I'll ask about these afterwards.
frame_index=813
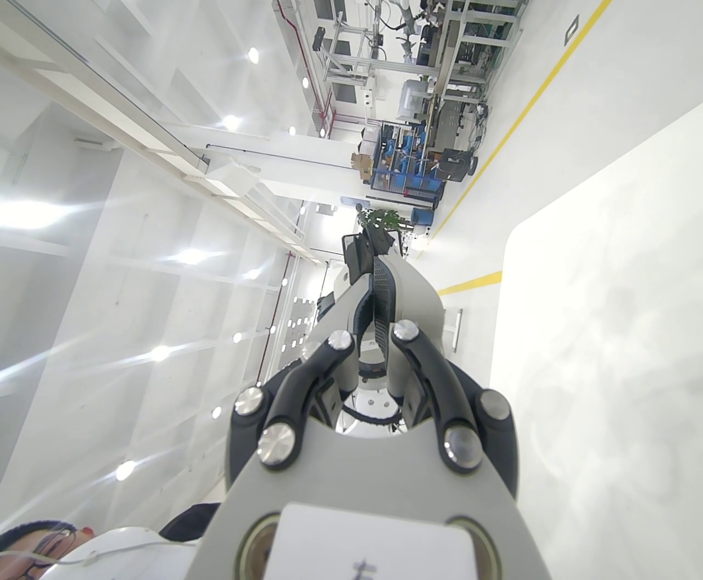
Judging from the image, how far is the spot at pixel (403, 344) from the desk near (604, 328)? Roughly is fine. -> ~0.4 m
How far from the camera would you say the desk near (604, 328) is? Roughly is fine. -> Approximately 0.3 m.
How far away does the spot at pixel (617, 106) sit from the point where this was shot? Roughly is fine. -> Depth: 1.2 m.
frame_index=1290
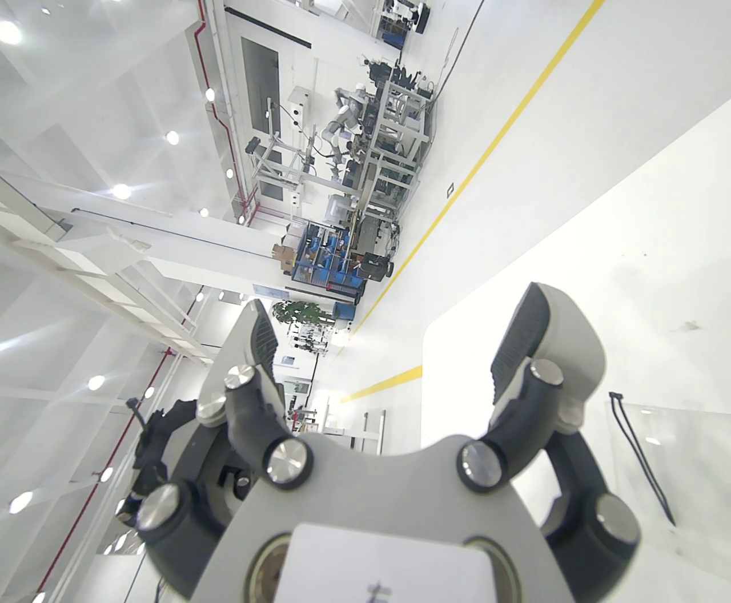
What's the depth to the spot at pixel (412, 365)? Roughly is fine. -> The spot at pixel (412, 365) sits about 2.4 m away.
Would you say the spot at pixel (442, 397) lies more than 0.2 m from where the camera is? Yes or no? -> Yes.
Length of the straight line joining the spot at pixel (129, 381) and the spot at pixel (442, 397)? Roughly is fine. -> It comes to 8.1 m.
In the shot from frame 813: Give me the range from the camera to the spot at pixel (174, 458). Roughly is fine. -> Approximately 5.0 m.
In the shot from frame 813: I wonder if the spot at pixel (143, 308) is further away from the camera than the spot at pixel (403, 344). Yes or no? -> Yes.
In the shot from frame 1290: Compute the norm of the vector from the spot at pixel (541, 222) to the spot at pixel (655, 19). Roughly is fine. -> It's about 0.8 m.
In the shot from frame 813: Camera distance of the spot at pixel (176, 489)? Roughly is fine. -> Around 5.1 m.
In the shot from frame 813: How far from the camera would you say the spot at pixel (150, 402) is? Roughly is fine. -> Roughly 4.6 m from the viewpoint.
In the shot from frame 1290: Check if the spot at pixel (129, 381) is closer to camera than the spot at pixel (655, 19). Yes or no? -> No.
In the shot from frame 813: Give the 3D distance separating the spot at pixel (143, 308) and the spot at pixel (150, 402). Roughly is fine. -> Straight line: 1.8 m.
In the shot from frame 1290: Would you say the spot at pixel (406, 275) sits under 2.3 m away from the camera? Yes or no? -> No.
